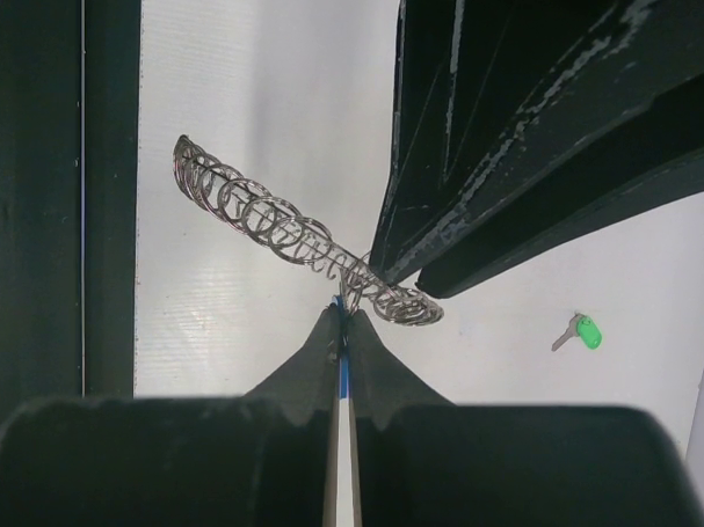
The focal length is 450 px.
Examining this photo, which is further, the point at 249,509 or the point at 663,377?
the point at 663,377

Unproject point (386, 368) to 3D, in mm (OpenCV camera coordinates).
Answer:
(7, 22, 94)

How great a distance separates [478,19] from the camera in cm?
9.7

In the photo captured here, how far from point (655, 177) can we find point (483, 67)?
0.140ft

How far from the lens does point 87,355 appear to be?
339 millimetres

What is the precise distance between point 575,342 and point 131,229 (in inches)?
18.60

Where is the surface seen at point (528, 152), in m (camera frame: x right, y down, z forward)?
(0.034, -0.022, 0.087)

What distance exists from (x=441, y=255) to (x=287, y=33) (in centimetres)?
29.4

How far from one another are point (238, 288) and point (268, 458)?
0.35 meters

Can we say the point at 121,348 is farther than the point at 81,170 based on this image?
Yes

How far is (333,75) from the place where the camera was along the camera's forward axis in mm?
371

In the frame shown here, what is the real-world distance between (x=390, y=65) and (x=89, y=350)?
1.096ft

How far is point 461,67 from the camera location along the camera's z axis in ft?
0.33

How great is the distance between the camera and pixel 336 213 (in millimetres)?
391

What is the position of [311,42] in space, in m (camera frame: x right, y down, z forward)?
(-0.032, -0.177, 0.360)

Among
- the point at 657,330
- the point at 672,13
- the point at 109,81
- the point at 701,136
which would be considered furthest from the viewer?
the point at 657,330

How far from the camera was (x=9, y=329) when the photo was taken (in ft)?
1.03

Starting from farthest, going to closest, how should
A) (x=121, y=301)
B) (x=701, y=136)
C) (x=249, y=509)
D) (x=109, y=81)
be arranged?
(x=121, y=301)
(x=109, y=81)
(x=701, y=136)
(x=249, y=509)

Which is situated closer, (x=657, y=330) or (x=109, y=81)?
(x=109, y=81)

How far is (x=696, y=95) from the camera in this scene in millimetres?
84

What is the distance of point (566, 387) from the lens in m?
0.52

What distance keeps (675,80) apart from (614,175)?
28 millimetres

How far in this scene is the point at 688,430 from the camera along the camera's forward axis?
62.0 centimetres
